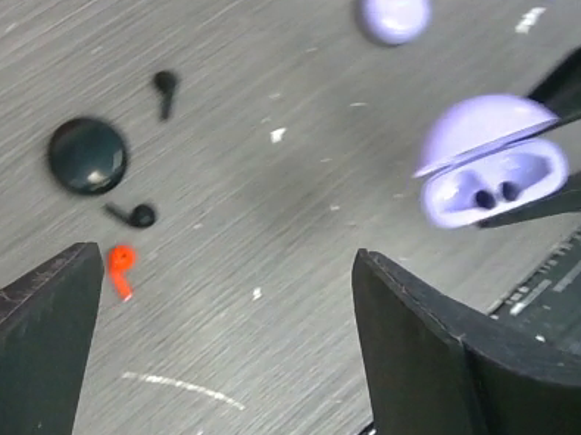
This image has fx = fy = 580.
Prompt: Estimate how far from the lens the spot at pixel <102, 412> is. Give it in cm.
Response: 33.7 cm, roughly.

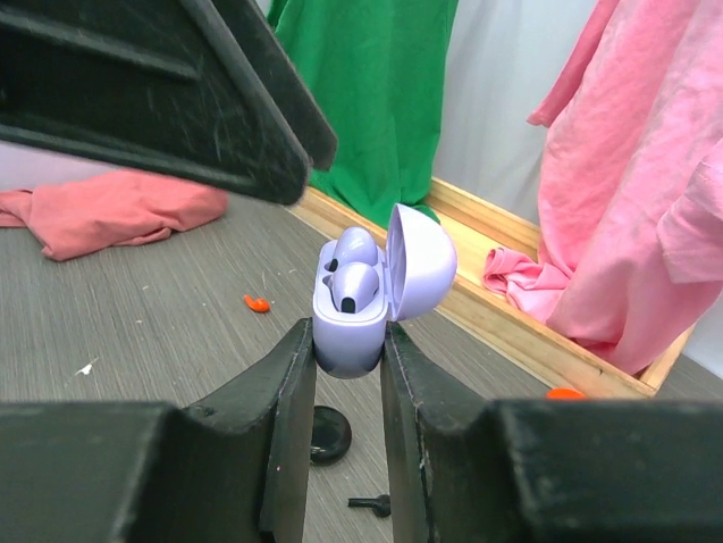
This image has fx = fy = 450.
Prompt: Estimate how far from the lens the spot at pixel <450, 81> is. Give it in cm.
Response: 78.2 cm, roughly.

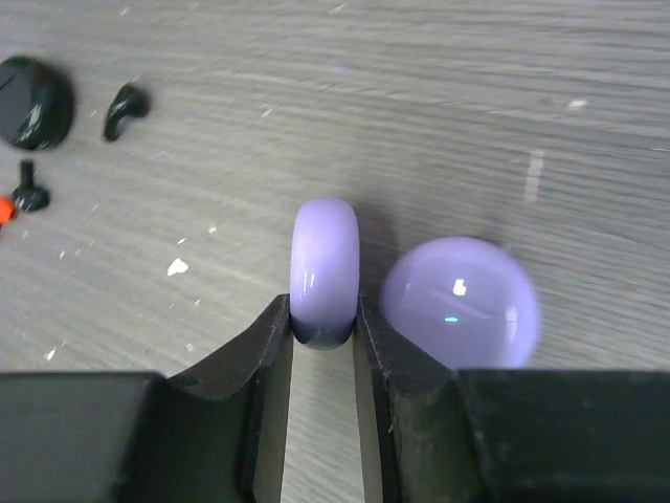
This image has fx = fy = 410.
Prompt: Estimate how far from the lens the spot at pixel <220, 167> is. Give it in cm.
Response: 18.1 cm, roughly.

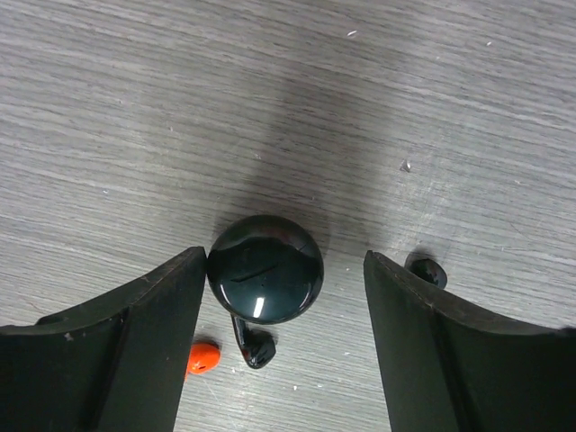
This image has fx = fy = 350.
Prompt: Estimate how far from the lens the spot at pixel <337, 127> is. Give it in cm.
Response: 13.7 cm, roughly.

